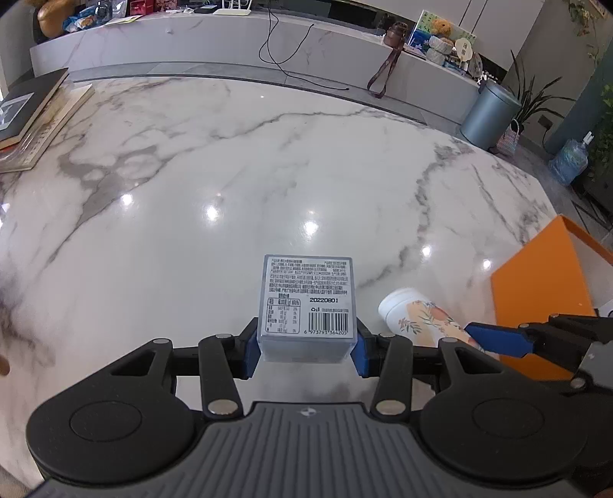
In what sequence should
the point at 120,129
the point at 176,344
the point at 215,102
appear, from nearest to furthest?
the point at 176,344, the point at 120,129, the point at 215,102

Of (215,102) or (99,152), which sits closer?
(99,152)

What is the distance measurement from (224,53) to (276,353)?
1.675 metres

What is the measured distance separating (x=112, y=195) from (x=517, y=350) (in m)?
0.361

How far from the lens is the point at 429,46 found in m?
1.249

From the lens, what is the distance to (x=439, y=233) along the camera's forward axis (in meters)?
0.297

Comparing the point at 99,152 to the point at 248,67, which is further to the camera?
the point at 248,67

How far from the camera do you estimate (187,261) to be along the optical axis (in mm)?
216

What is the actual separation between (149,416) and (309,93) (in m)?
0.473

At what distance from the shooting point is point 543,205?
0.430m

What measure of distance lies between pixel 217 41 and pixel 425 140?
1420 mm

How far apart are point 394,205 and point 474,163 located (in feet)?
0.821

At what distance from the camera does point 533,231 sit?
0.363m

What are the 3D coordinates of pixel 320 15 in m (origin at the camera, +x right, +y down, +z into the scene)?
(0.079, -1.432, 1.250)

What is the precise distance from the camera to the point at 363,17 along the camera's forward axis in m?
1.247

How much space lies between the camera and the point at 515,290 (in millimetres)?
230

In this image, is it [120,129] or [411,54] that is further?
[411,54]

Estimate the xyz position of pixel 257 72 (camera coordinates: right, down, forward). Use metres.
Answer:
(-0.268, -0.986, 1.294)

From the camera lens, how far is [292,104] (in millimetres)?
381

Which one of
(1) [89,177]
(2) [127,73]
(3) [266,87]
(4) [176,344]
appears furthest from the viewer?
(2) [127,73]

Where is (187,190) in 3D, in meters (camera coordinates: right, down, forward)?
(-0.116, -0.064, 0.255)

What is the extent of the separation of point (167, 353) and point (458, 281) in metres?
0.272

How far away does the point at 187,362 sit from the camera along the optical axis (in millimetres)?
91
